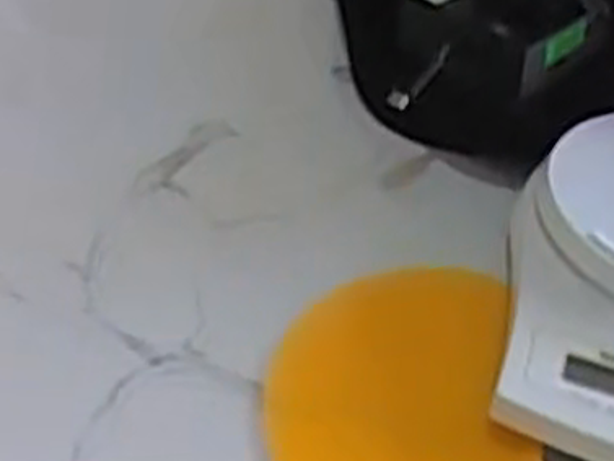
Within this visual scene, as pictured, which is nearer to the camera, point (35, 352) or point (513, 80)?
point (35, 352)

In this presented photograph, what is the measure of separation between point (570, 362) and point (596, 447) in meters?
0.036

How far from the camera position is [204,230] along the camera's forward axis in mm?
533

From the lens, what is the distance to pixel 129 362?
0.476 metres

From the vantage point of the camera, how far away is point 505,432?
0.452m

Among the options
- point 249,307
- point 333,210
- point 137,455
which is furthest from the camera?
point 333,210

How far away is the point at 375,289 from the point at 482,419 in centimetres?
8.4

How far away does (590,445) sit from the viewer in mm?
442

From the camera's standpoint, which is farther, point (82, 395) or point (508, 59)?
point (508, 59)

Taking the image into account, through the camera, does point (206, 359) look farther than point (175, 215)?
No

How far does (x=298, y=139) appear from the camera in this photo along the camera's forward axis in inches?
23.56

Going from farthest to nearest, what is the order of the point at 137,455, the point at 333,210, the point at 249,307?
the point at 333,210 > the point at 249,307 > the point at 137,455

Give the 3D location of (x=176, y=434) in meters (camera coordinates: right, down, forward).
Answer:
(-0.048, 0.074, 0.456)

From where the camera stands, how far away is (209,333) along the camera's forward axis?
48.6cm

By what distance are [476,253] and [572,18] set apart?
0.125 metres

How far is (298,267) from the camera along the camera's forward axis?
52.1cm

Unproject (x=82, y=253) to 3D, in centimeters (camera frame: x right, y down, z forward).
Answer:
(-9.3, 0.9, 52.0)

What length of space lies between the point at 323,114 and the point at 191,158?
8.2 centimetres

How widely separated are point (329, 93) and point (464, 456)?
253mm

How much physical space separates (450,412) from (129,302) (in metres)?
0.133

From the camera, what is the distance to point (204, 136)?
58.3cm

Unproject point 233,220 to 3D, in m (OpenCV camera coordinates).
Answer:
(-0.032, -0.004, 0.541)

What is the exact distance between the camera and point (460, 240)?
552mm
